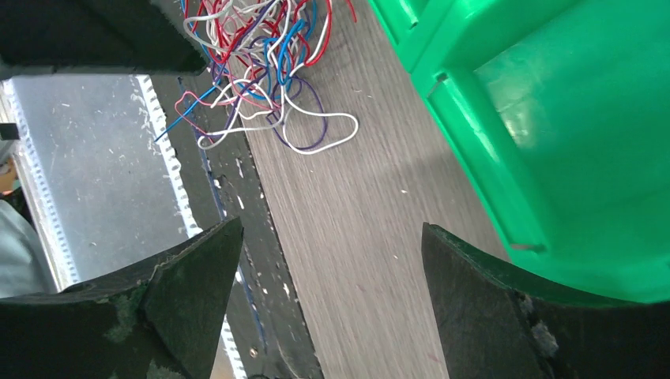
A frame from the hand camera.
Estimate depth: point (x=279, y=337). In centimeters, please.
33.3 centimeters
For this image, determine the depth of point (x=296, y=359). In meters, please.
0.326 meters
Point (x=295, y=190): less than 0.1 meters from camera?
no
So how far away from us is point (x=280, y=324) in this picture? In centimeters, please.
32.9 centimeters
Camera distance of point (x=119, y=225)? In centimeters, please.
45.2 centimeters
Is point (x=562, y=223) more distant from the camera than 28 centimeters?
no
